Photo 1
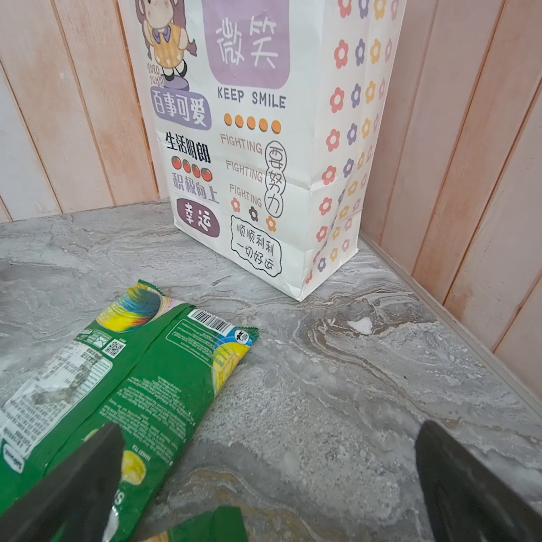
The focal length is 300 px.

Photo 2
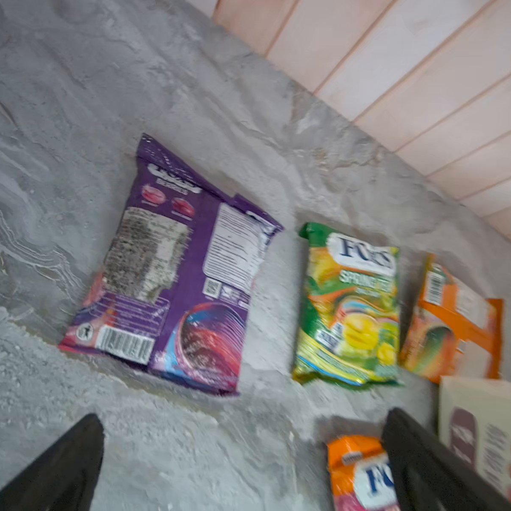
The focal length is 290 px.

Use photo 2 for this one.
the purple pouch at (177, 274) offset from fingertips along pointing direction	0.118 meters
